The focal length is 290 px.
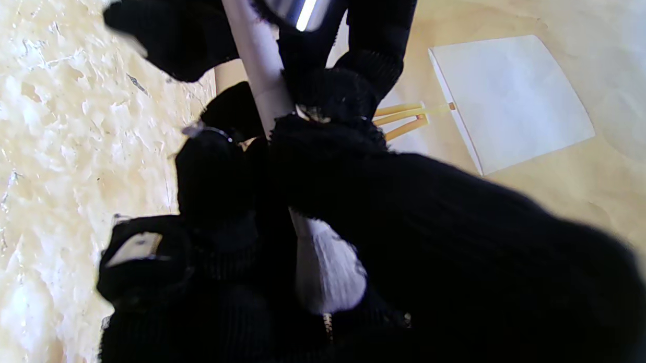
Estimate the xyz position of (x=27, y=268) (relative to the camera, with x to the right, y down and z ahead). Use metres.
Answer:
(-0.179, 0.053, 0.161)

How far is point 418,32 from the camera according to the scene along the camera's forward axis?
20.06 inches

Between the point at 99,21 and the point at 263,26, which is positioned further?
the point at 99,21

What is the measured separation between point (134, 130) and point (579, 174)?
1.836ft

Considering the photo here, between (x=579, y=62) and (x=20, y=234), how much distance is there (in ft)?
2.22

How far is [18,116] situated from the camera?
0.550 ft

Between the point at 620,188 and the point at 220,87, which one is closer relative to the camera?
the point at 620,188

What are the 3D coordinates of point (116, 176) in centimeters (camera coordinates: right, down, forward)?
(-18.7, -0.5, 24.6)

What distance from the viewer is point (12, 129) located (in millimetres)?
162

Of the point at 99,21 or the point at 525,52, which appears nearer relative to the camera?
the point at 99,21

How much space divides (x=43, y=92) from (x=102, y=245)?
121mm

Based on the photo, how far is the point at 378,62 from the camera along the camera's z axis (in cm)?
10.3

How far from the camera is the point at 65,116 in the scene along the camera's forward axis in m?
0.20

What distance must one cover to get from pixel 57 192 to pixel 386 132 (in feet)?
1.35

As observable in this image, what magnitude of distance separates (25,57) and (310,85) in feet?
0.72

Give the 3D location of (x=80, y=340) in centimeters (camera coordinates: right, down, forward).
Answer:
(-17.0, 11.2, 18.9)

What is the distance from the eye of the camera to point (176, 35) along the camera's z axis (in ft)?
0.34

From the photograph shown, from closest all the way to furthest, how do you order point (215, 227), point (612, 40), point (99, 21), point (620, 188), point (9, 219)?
point (215, 227) < point (9, 219) < point (99, 21) < point (620, 188) < point (612, 40)

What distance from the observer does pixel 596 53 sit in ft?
1.47

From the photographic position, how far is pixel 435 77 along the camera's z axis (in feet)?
1.57

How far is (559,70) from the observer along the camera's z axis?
0.45 m

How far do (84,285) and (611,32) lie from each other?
73.7 cm

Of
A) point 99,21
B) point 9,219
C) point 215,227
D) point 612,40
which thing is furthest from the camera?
point 612,40
